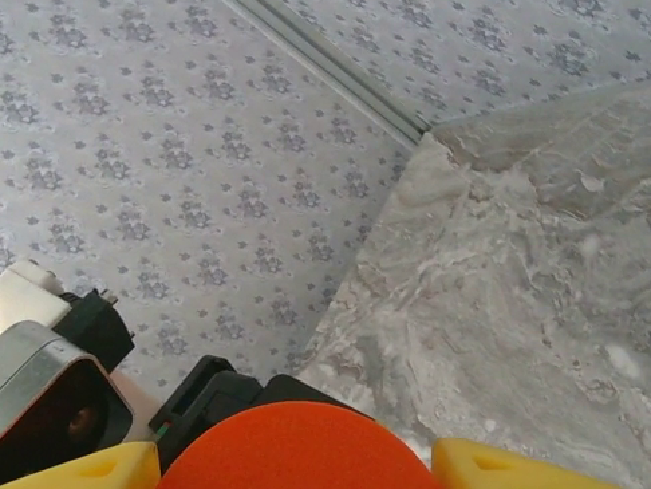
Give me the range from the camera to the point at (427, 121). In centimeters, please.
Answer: Around 83.6 cm.
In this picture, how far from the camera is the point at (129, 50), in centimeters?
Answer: I'd estimate 68.8 cm.
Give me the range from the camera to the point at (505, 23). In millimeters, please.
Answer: About 559 mm.
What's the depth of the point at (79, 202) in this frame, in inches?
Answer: It's 26.6 in away.
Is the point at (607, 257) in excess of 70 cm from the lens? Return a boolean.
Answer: False
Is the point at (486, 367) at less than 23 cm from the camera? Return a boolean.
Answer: False
